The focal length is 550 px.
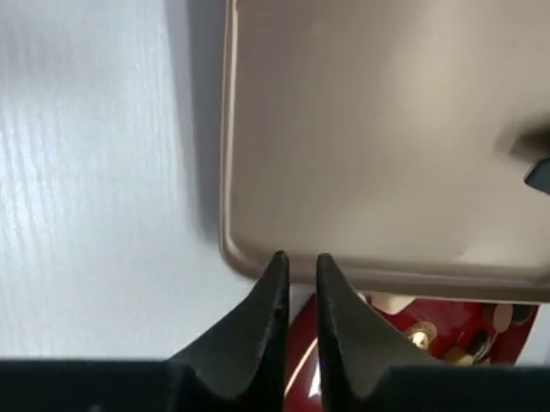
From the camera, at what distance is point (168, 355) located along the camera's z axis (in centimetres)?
28.6

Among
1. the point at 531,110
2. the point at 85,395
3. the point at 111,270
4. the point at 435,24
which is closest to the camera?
the point at 85,395

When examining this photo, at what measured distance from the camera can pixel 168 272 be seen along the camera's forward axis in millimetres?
263

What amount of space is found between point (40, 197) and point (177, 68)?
7.2 centimetres

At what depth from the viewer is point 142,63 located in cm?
21.3

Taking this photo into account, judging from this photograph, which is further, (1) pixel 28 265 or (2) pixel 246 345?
(1) pixel 28 265

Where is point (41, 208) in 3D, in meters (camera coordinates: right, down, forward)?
(-0.089, 0.001, 0.216)

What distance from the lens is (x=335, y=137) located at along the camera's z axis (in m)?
0.220

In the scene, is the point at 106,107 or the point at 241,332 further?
the point at 106,107

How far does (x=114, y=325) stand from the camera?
0.260m

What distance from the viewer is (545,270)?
0.868ft

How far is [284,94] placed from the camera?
0.688 feet

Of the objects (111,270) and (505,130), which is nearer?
(505,130)

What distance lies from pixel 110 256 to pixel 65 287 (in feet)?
0.071

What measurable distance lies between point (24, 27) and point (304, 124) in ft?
0.337

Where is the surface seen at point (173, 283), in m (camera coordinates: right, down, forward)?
(-0.048, 0.037, 0.269)

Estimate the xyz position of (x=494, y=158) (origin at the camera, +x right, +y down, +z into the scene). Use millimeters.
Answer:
(92, -20, 226)

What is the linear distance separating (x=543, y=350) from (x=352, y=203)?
20.20 inches

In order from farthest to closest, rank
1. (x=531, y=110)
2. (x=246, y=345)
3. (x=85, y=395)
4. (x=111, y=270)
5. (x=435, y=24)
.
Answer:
1. (x=111, y=270)
2. (x=531, y=110)
3. (x=435, y=24)
4. (x=246, y=345)
5. (x=85, y=395)

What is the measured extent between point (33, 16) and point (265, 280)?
129mm

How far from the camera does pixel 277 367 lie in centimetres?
8.8

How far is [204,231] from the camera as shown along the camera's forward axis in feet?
0.871

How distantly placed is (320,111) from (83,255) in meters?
0.114
